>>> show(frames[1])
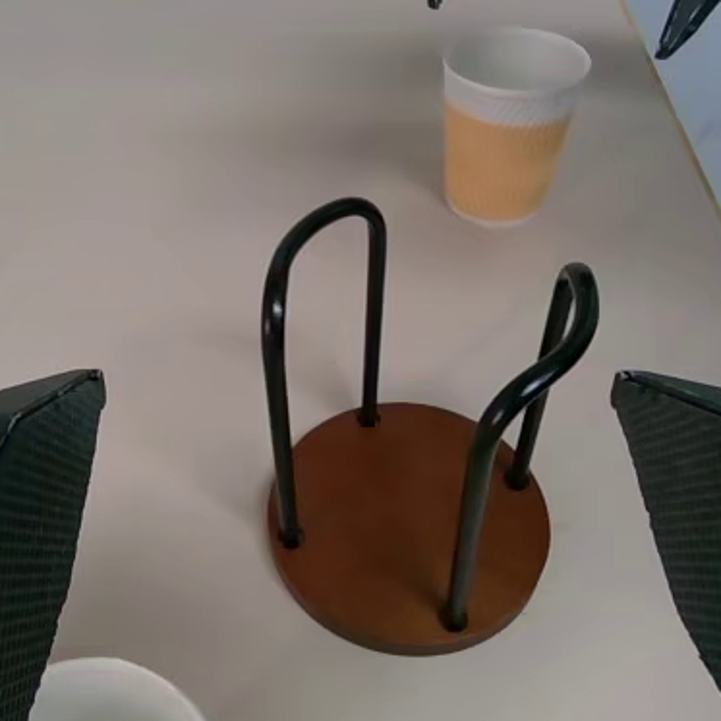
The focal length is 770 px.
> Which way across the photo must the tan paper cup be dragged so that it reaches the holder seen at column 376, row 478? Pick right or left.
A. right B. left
B. left
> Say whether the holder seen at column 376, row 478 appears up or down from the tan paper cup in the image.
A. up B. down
B. down
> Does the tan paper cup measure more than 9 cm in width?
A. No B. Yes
A. No
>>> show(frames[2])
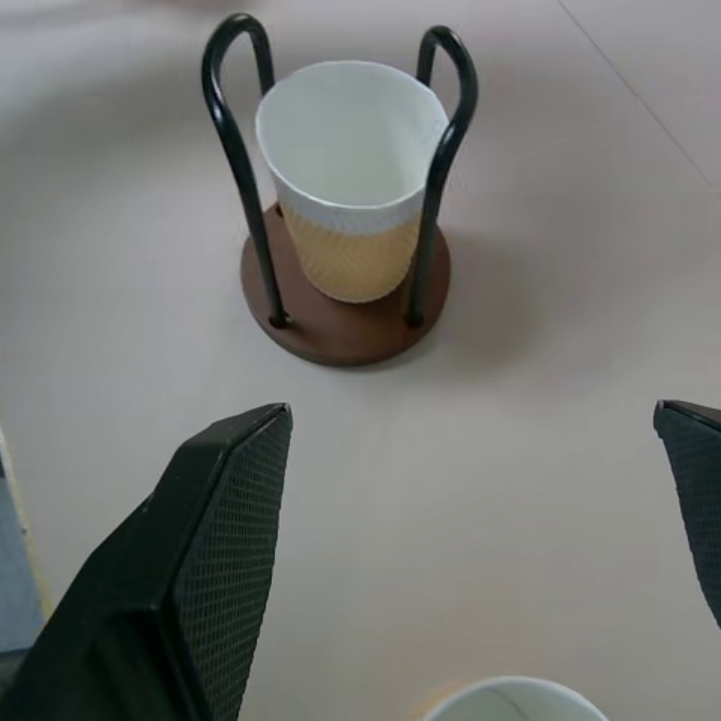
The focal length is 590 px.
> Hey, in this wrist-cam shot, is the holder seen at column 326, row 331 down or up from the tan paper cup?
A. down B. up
A. down
